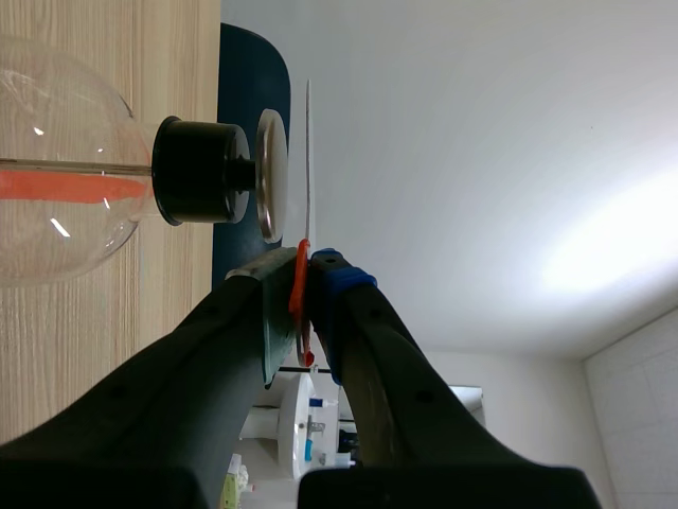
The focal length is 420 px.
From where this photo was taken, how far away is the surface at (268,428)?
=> ~2.15 m
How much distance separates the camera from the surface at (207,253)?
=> ~0.53 m
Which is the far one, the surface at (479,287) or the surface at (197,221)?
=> the surface at (479,287)
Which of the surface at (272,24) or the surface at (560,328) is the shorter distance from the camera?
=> the surface at (272,24)
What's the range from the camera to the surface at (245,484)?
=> ~1.94 m
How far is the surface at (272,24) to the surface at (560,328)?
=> ~2.02 m
